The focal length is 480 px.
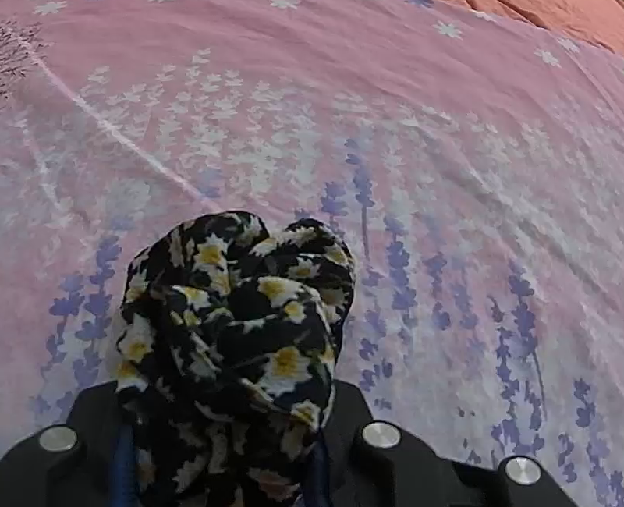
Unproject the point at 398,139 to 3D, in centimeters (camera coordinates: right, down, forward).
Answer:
(3.8, -4.9, 20.3)

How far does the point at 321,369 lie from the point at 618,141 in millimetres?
262

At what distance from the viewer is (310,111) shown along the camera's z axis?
0.205 m

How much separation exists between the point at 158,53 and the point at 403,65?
0.428 feet

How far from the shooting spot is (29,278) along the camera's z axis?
5.26 inches

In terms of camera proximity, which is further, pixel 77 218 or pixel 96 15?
pixel 96 15

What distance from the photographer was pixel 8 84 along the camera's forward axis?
7.57 inches

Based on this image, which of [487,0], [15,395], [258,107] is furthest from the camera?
[487,0]

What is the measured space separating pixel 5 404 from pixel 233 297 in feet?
0.250

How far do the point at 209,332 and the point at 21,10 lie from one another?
11.27 inches

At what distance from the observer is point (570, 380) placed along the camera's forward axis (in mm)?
144

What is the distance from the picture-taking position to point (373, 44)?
254 millimetres

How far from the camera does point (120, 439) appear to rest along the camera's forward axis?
0.079 m

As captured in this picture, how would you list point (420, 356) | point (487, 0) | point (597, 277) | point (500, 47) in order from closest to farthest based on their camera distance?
point (420, 356) → point (597, 277) → point (500, 47) → point (487, 0)

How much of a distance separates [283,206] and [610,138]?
0.216 metres

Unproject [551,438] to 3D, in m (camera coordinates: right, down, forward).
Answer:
(0.078, 0.057, 0.130)

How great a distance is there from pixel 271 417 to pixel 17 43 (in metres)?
0.256

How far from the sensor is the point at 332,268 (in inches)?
4.41

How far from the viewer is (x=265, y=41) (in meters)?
0.239

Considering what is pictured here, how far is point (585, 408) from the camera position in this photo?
0.138 metres

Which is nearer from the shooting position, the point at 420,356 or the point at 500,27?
the point at 420,356

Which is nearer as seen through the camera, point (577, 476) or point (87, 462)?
point (87, 462)

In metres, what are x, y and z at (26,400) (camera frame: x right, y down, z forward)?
(-0.077, 0.042, 0.111)
